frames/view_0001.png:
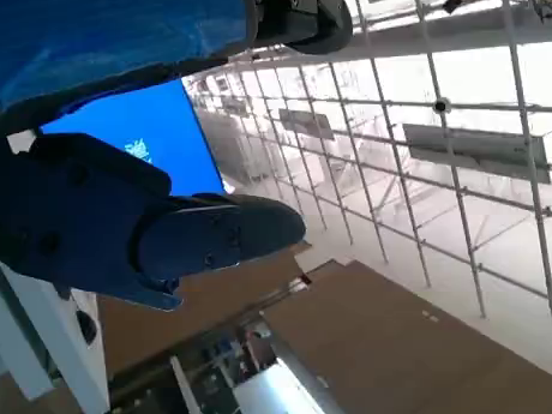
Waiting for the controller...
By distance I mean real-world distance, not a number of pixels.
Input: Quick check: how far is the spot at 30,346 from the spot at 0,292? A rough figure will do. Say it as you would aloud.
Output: Thirteen centimetres
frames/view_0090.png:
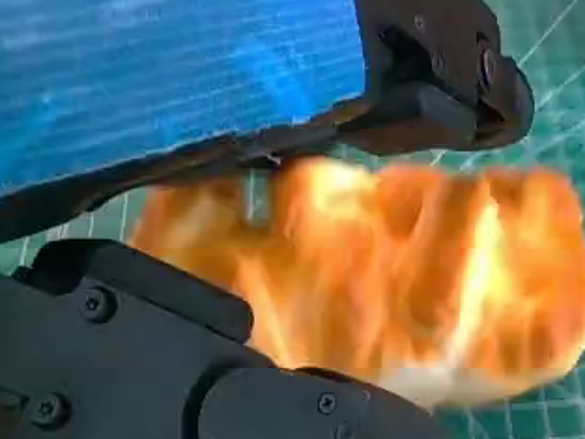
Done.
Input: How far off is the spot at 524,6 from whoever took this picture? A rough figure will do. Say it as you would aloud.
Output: Twenty-seven centimetres
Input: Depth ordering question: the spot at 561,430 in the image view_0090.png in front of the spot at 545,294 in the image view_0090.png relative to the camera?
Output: No
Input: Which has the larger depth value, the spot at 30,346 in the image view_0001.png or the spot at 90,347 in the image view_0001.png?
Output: The spot at 90,347 in the image view_0001.png
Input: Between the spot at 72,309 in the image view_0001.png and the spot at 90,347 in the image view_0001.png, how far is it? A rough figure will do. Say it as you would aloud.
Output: Ten centimetres
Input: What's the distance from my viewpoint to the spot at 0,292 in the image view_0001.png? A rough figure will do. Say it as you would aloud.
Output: Ninety-two centimetres
